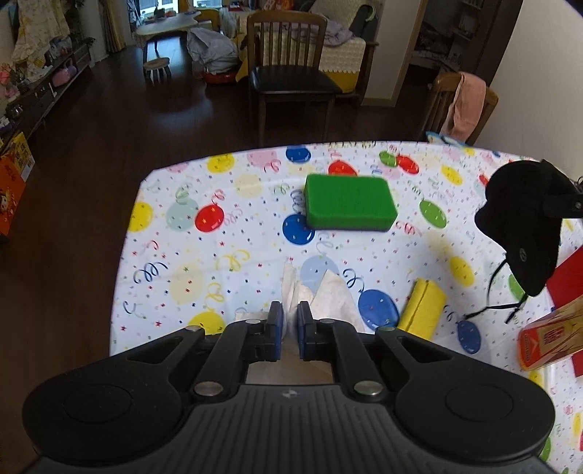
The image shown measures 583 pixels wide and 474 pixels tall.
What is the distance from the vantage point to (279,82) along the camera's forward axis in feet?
3.921

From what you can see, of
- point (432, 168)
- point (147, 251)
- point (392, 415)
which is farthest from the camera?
point (432, 168)

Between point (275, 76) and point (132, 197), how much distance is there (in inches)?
38.78

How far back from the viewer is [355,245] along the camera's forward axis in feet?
1.043

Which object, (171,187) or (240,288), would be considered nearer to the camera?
(240,288)

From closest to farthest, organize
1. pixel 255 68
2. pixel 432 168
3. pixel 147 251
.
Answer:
pixel 147 251, pixel 432 168, pixel 255 68

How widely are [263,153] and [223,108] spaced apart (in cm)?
163.8

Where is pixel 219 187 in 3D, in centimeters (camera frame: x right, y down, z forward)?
(-9.3, -7.4, 35.0)

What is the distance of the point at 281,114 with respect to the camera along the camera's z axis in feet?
5.461

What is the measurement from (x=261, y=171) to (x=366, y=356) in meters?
0.332

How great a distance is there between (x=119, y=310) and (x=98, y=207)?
131.1 centimetres

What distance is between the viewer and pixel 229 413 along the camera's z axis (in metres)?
0.051

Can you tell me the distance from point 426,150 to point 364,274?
31.1 cm

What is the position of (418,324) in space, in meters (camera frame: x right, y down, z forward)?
(0.131, 0.082, 0.248)

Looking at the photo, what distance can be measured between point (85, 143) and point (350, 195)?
2106 millimetres

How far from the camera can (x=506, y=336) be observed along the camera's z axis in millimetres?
260

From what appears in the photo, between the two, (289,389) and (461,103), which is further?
(461,103)

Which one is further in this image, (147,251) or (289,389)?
(147,251)

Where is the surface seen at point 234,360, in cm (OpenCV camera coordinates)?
(-1.5, 3.3, 7.1)

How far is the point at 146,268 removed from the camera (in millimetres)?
278

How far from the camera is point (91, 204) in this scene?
122.0 cm

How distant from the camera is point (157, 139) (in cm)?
152.9

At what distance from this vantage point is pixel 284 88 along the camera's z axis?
1.155 metres
